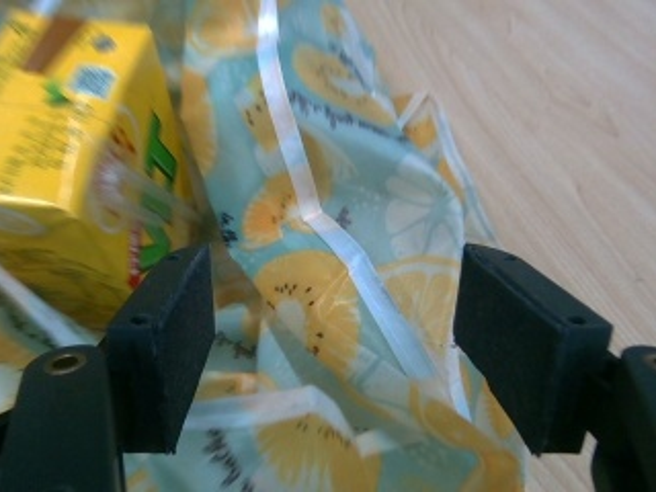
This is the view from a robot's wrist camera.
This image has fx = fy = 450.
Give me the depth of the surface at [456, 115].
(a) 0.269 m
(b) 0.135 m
(a)
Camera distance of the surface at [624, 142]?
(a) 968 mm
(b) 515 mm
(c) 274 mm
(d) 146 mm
(c)
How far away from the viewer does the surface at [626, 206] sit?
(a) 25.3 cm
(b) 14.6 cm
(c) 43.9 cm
(a)
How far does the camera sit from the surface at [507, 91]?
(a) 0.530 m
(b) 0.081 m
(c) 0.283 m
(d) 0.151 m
(c)
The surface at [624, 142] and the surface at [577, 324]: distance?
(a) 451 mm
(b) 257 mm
(b)
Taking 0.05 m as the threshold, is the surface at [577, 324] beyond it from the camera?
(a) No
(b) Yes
(b)
